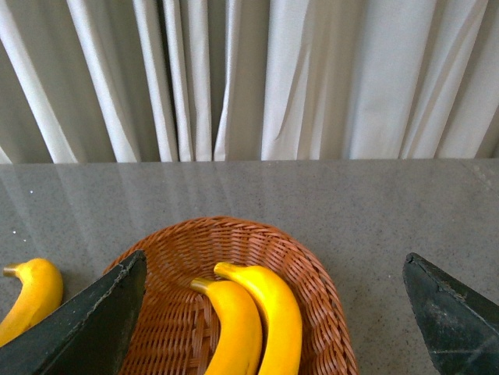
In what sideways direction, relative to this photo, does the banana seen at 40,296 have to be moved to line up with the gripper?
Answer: Right
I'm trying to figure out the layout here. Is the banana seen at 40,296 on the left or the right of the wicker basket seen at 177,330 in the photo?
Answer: Left
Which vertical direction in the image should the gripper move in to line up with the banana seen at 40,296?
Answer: Down
